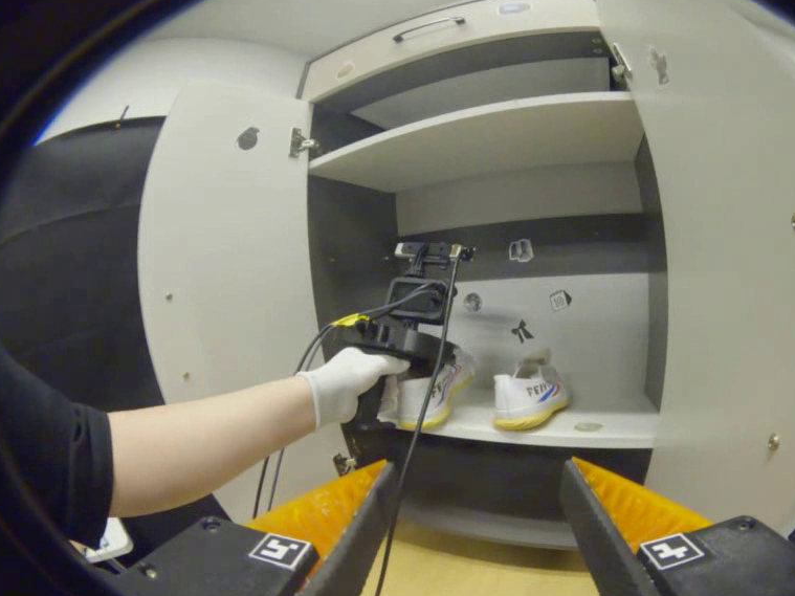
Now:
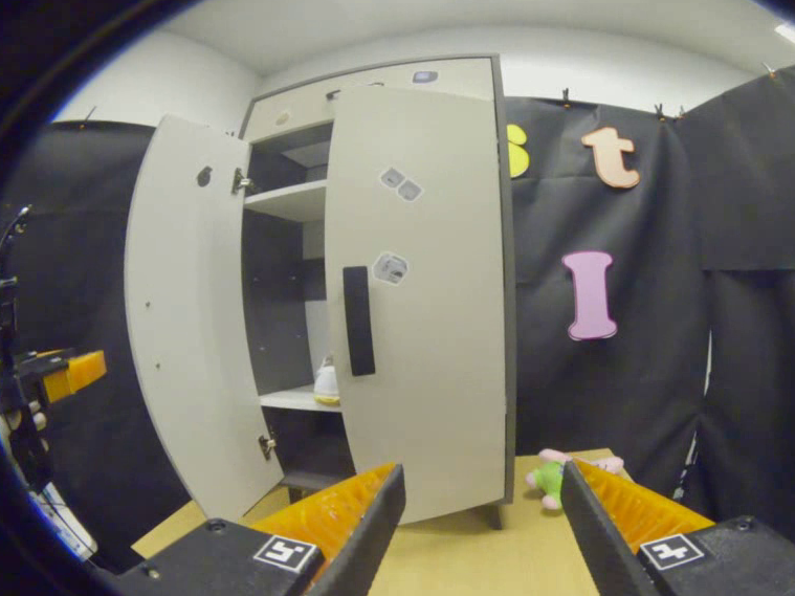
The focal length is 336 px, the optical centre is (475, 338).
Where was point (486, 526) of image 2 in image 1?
hidden
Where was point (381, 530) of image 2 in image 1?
on the gripper
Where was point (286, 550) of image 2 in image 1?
on the gripper
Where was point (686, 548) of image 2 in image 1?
on the gripper
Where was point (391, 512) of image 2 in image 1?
on the gripper
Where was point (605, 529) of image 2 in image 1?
on the gripper
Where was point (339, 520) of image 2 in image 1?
on the gripper
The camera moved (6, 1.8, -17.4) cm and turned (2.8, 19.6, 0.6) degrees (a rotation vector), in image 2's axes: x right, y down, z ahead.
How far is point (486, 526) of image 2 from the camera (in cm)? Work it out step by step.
In image 1: hidden, so can't triangulate
Estimated depth: about 59.8 cm
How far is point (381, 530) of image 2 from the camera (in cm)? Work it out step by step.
In image 1: it moves with the camera, so can't triangulate
Estimated depth: about 10.5 cm
